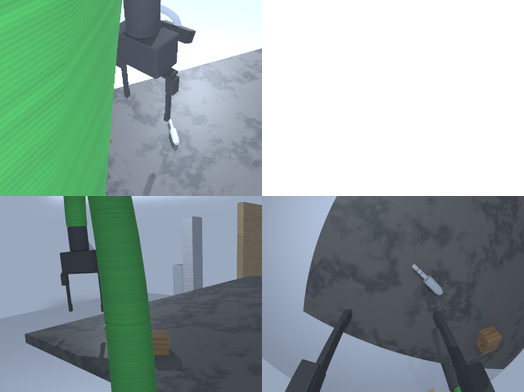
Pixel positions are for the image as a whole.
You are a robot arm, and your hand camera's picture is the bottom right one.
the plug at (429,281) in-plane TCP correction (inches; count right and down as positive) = +2.1, -0.9
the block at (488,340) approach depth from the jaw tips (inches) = 0.9
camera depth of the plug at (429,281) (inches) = 6.9
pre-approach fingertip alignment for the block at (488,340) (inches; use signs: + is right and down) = +8.4, +3.9
